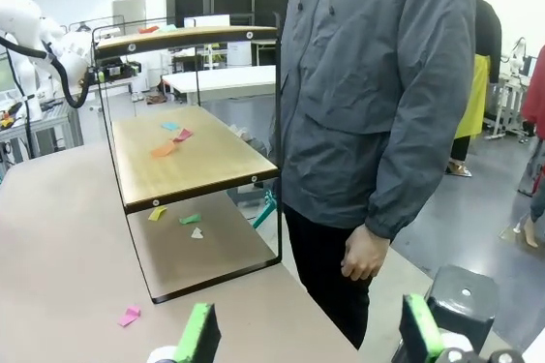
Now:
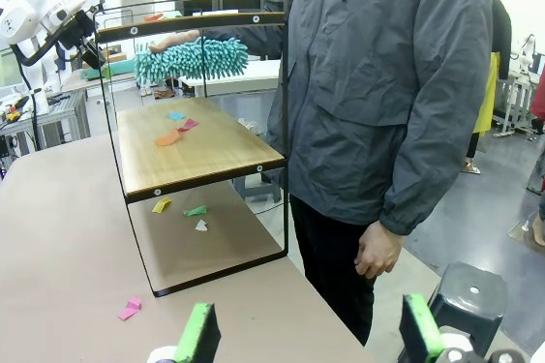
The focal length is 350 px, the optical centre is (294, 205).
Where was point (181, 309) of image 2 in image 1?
[179, 315]
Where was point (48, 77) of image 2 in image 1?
[41, 83]
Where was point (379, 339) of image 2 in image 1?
[373, 342]
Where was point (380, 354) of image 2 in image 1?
[374, 357]
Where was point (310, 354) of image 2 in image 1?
[305, 357]
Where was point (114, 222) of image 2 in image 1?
[112, 230]
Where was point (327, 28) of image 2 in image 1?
[318, 41]
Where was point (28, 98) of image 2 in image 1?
[21, 104]
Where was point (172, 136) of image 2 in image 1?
[168, 146]
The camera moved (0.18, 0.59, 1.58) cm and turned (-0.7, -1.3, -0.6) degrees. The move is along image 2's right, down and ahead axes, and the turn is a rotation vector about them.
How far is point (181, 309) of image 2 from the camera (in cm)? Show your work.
In image 1: (179, 315)
Lens distortion: too large to triangulate
Estimated depth ≈ 42.9 cm
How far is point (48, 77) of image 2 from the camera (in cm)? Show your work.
In image 1: (41, 83)
Lens distortion: too large to triangulate
Estimated depth ≈ 249.4 cm
